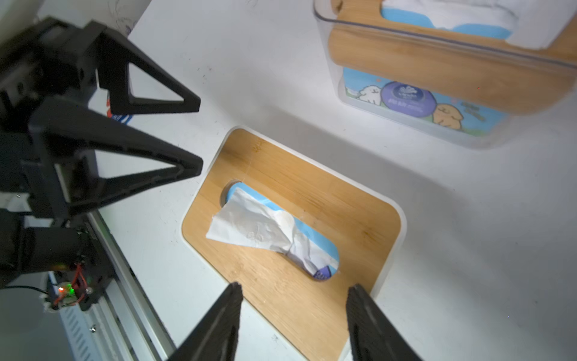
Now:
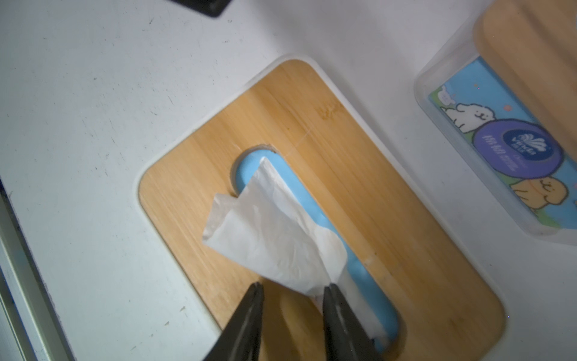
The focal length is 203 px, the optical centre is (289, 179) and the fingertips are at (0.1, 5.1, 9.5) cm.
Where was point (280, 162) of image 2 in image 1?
[243, 186]
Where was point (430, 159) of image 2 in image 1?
[367, 134]
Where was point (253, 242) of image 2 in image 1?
[230, 229]
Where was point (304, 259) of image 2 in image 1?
[266, 230]
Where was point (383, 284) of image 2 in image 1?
[315, 227]
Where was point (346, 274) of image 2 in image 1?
[298, 232]
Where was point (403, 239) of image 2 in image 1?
[317, 195]
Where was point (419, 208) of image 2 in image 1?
[322, 173]
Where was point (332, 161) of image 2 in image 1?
[267, 171]
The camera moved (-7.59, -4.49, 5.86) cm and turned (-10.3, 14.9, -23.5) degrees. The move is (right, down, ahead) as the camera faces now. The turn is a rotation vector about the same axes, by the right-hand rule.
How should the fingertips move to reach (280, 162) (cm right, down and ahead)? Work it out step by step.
Same point in image 1: (243, 186)
Lens distortion: small
Corrected for the turn = (243, 186) rotated by (10.3, -14.9, 23.5) degrees = (192, 116)
Shift in x = 192 - 280 = -88 px
Pixels from centre = 192 - 289 = -97 px
Depth = (focal length * move right - pixels from centre * move ahead) / shift = (203 * (-7.59) - (-97) * 5.86) / (-88) = (-1540.77 - (-568.42)) / (-88) = -972.35 / (-88) = 11.0 cm
Right of the camera = (x - centre x) * depth / focal length = (280 - 289) * 11.0 / 203 = -0.5 cm
Down from the camera = (y - centre y) * depth / focal length = (162 - 179) * 11.0 / 203 = -0.9 cm
From the fingertips = (right, down, depth) - fingertips = (-0.5, -0.9, 11.0) - (0.1, 5.1, 9.5) = (-0.6, -6.0, 1.5) cm
Between the fingers? no
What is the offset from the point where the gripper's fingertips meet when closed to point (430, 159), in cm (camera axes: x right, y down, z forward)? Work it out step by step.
Same point in image 1: (367, 134)
Lens distortion: small
Corrected for the turn = (367, 134) rotated by (10.3, -14.9, 23.5) degrees = (332, 124)
Shift in x = 332 - 430 = -98 px
Pixels from centre = 332 - 289 = 43 px
Depth = (focal length * move right - pixels from centre * move ahead) / shift = (203 * (-7.59) - 43 * 5.86) / (-98) = (-1540.77 - 251.98) / (-98) = -1792.75 / (-98) = 18.3 cm
Right of the camera = (x - centre x) * depth / focal length = (430 - 289) * 18.3 / 203 = 12.7 cm
Down from the camera = (y - centre y) * depth / focal length = (159 - 179) * 18.3 / 203 = -1.8 cm
From the fingertips = (right, down, depth) - fingertips = (12.7, -1.8, 18.3) - (0.1, 5.1, 9.5) = (12.6, -6.9, 8.8) cm
Between the fingers? no
